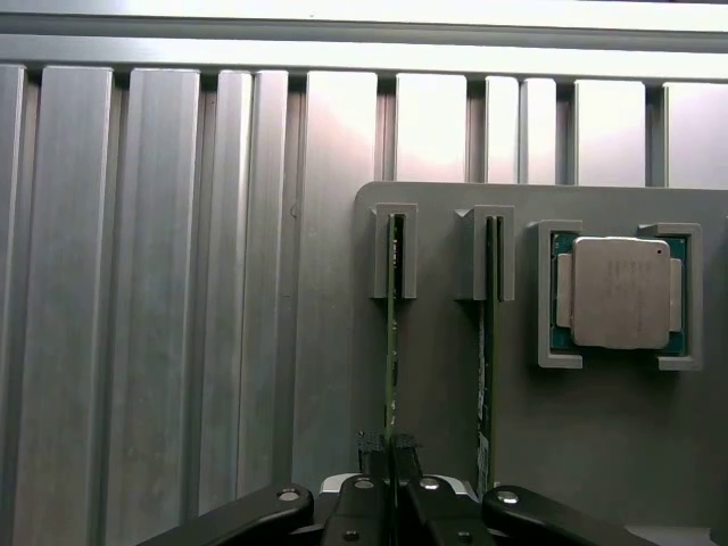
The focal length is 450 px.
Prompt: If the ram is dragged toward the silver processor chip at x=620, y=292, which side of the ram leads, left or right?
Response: right

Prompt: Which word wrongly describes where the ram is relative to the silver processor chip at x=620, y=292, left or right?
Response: right

